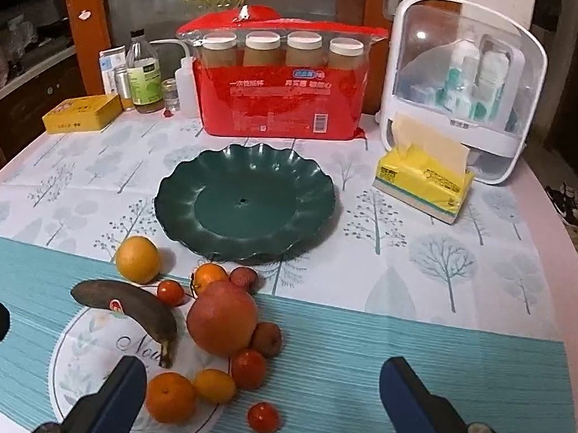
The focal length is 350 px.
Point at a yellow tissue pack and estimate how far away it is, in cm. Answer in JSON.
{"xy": [426, 179], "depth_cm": 43.3}
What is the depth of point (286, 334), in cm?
34.6
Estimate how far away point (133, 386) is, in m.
0.106
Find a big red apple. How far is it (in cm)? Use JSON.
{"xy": [222, 319], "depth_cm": 29.4}
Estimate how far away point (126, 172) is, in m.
0.544
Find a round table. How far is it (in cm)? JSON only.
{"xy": [517, 329], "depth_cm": 33.0}
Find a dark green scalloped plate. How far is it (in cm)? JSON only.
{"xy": [244, 207], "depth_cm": 46.5}
